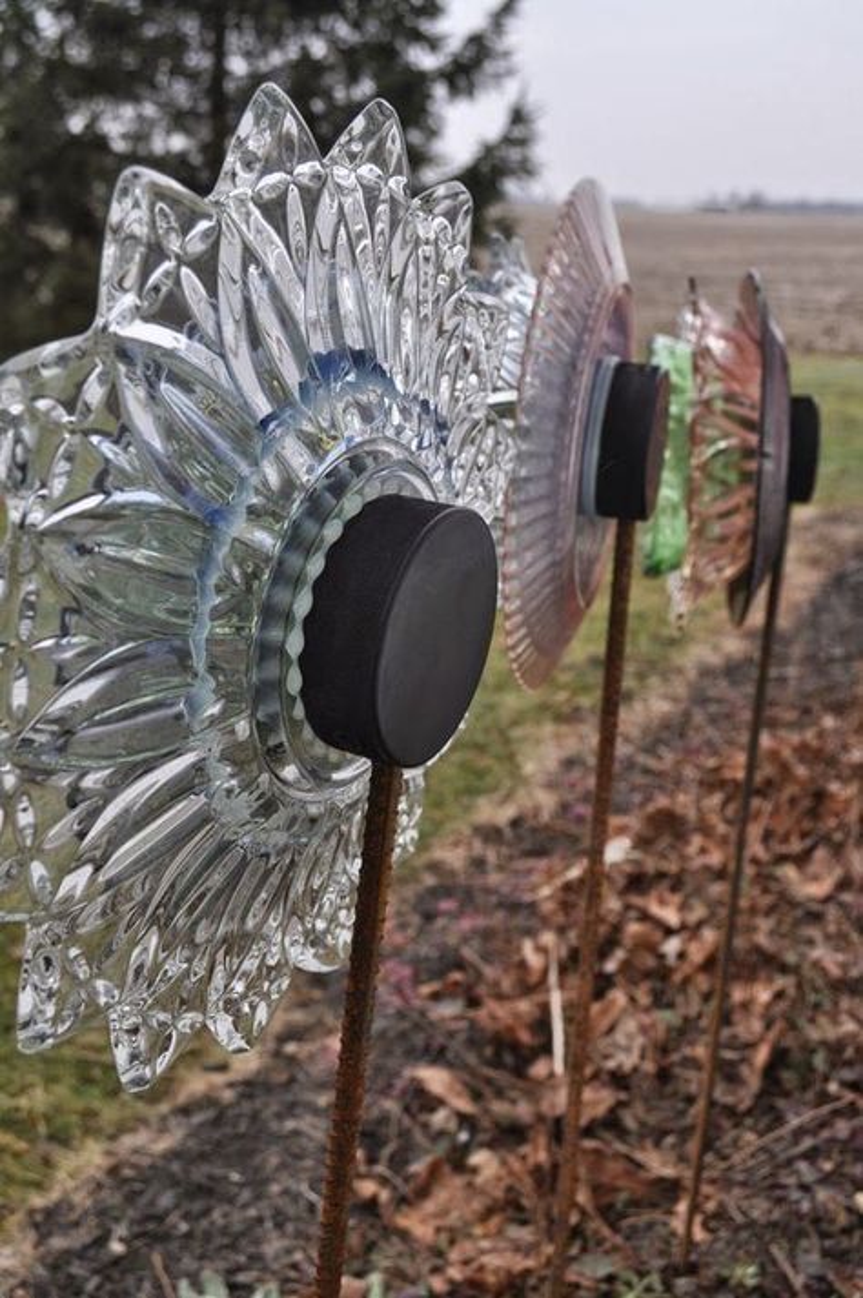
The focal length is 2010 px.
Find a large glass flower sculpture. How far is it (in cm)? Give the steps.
Position in the image: (565, 432)
Edge pixels: (536, 683), (594, 181)
Span in pixels = √((594 − 536)² + (683 − 181)²) = 505 px
Physical span ≈ 24.0 cm
Depth = focal length × physical span / span in pixels = 2010 × 24.0 / 505 = 95.5 cm
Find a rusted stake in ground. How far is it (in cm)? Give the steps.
Position in the image: (734, 903)
Edge pixels: (685, 1264), (783, 537)
Span in pixels = √((783 − 685)² + (1264 − 537)²) = 734 px
Physical span ≈ 43.5 cm
Depth = focal length × physical span / span in pixels = 2010 × 43.5 / 734 = 119.1 cm
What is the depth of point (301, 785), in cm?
73.7
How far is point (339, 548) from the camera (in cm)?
70.4
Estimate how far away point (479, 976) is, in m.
1.607
